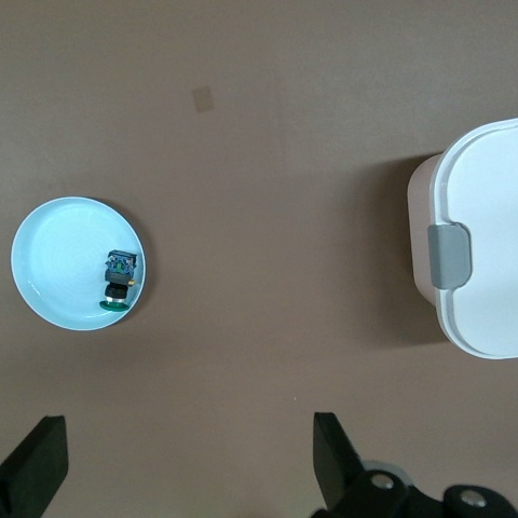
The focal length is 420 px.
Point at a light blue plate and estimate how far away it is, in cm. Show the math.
Location: (63, 243)
Endpoints: (78, 198), (78, 329)
Size in pixels = 329 - 198 = 131 px
Physical size ~ 18.2 cm
Depth = focal length * physical size / size in pixels = 420 * 18.2 / 131 = 58.4 cm
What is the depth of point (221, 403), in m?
0.611
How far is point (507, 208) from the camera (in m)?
0.392
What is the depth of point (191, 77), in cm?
52.9
